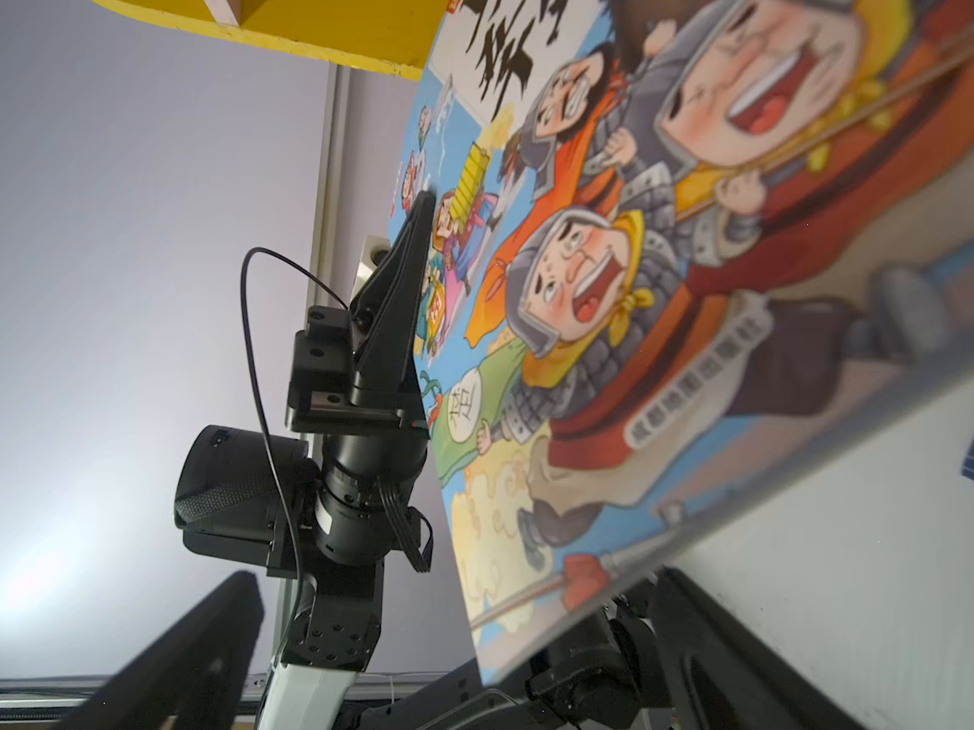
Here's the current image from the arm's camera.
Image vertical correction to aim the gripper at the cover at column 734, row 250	up
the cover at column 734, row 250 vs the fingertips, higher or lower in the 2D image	higher
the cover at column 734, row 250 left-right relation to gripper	right
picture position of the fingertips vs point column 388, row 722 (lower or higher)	higher
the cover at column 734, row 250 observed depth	60 mm
